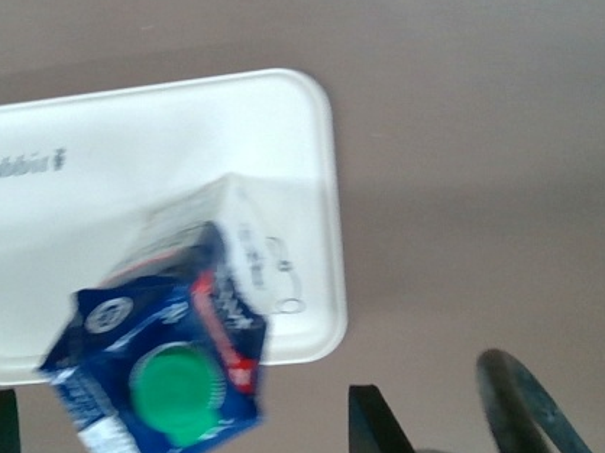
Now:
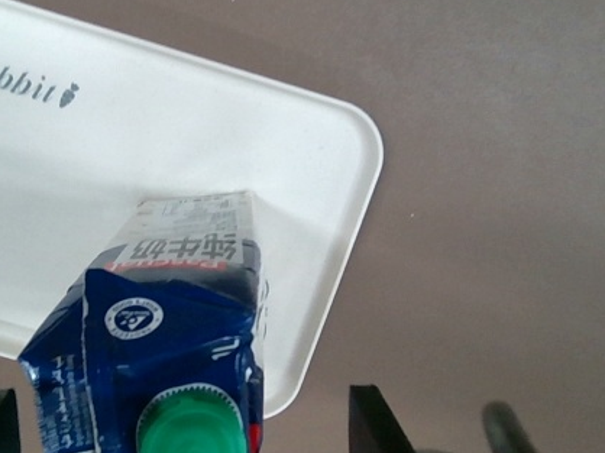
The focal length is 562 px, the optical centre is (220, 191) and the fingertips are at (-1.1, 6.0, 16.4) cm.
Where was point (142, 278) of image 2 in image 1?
[117, 284]
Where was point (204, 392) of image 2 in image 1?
[170, 349]
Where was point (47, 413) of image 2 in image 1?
[69, 399]
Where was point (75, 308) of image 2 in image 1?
[74, 322]
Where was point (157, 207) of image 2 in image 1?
[160, 217]
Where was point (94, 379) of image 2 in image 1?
[92, 366]
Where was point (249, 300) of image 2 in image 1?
[189, 271]
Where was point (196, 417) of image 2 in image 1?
[168, 368]
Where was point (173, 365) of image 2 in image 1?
[141, 337]
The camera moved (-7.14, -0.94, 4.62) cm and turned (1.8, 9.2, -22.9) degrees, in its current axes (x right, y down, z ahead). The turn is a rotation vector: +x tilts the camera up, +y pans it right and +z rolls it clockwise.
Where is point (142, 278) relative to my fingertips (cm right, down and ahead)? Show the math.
In image 1: (117, 284)
Lens distortion: small
Corrected for the turn = (117, 284) rotated by (-1.8, -9.2, 22.9) degrees = (-12, 238)
Disparity in x = -12 - 142 = -154 px
Pixels from centre = -12 - 220 = -232 px
Depth = (focal length * move right - pixels from centre * move ahead) / disparity = (562 * (-7.14) - (-232) * 4.62) / (-154) = (-4012.68 - (-1071.84)) / (-154) = -2940.84 / (-154) = 19.1 cm
Right of the camera = (x - centre x) * depth / focal length = (142 - 220) * 19.1 / 562 = -2.7 cm
Down from the camera = (y - centre y) * depth / focal length = (278 - 191) * 19.1 / 562 = 3.0 cm
Offset = (right, down, depth) - fingertips = (-2.7, 3.0, 19.1) - (-1.1, 6.0, 16.4) = (-1.6, -3.0, 2.7) cm
Between the fingers? no
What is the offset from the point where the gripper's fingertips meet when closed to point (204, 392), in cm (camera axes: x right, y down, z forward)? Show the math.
In image 1: (170, 349)
Lens distortion: small
Corrected for the turn = (170, 349) rotated by (-1.8, -9.2, 22.9) degrees = (14, 322)
Disparity in x = 14 - 204 = -190 px
Pixels from centre = 14 - 220 = -206 px
Depth = (focal length * move right - pixels from centre * move ahead) / disparity = (562 * (-7.14) - (-206) * 4.62) / (-190) = (-4012.68 - (-951.72)) / (-190) = -3060.96 / (-190) = 16.1 cm
Right of the camera = (x - centre x) * depth / focal length = (204 - 220) * 16.1 / 562 = -0.5 cm
Down from the camera = (y - centre y) * depth / focal length = (392 - 191) * 16.1 / 562 = 5.8 cm
Offset = (right, down, depth) - fingertips = (-0.5, 5.8, 16.1) - (-1.1, 6.0, 16.4) = (0.6, -0.2, -0.3) cm
Between the fingers? yes
